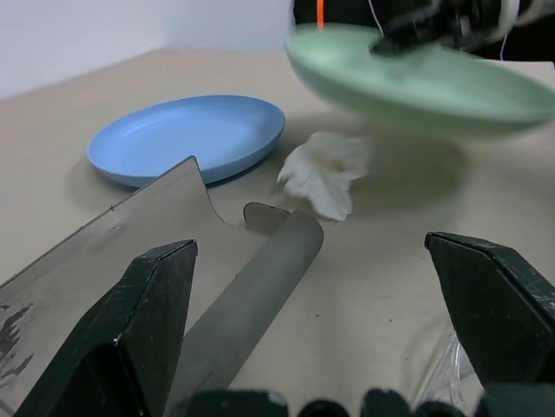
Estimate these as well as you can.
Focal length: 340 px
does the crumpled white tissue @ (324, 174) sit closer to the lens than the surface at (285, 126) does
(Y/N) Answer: Y
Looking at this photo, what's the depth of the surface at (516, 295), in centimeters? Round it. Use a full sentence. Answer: From the viewpoint of this photo, the surface at (516, 295) is 7 cm away.
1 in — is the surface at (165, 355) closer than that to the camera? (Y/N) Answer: N
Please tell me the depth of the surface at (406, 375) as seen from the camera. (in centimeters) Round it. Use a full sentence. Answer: The surface at (406, 375) sits 15 cm from the camera.
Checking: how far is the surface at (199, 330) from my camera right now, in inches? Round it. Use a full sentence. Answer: From the viewpoint of this photo, the surface at (199, 330) is 5 in away.
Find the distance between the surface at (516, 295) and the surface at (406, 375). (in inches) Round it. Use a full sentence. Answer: The actual distance between the surface at (516, 295) and the surface at (406, 375) is close to 4 in.
